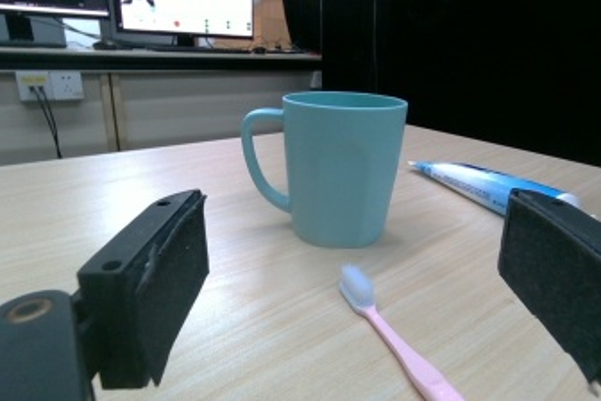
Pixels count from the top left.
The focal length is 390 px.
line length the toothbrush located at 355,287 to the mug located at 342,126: 9.6 cm
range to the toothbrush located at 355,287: 21.4 cm
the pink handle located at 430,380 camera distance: 16.7 cm
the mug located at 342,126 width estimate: 10.7 cm
